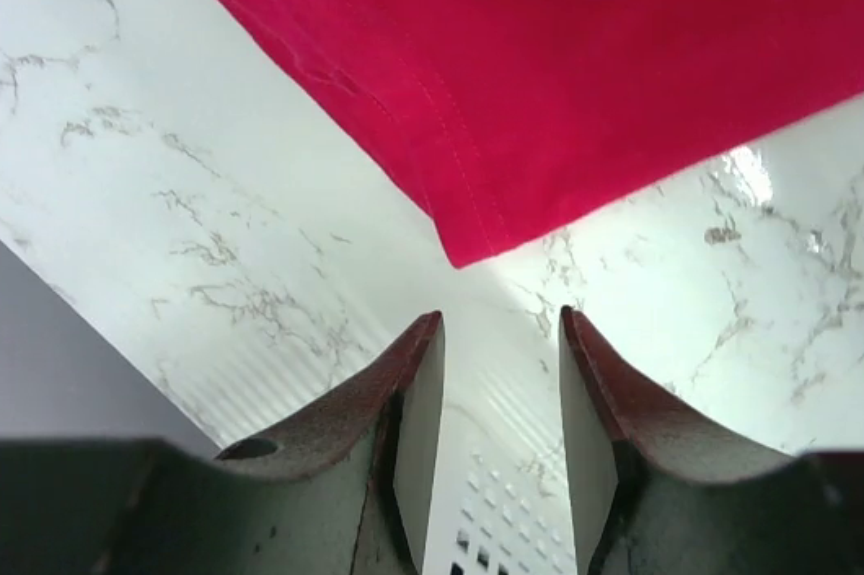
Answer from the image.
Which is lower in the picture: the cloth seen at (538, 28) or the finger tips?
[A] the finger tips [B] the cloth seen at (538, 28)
[A] the finger tips
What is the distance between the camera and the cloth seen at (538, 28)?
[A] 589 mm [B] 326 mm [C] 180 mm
[C] 180 mm
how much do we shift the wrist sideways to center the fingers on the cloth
Right 11 mm.
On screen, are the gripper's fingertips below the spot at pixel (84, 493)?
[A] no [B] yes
[A] no
